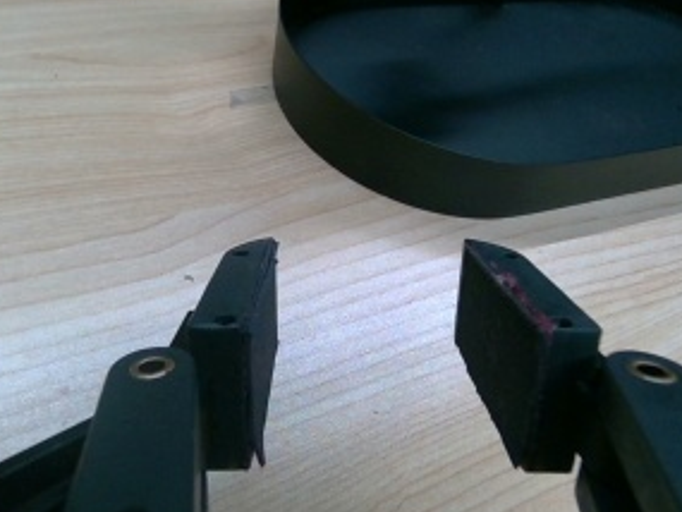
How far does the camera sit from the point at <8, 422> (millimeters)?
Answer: About 124mm
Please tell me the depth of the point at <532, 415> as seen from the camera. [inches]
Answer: About 3.0in
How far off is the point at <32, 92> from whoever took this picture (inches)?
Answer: About 7.5in
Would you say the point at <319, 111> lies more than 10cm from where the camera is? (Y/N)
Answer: Y
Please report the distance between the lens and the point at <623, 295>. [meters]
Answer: About 0.192m
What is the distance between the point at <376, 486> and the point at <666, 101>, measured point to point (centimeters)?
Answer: About 25.4cm
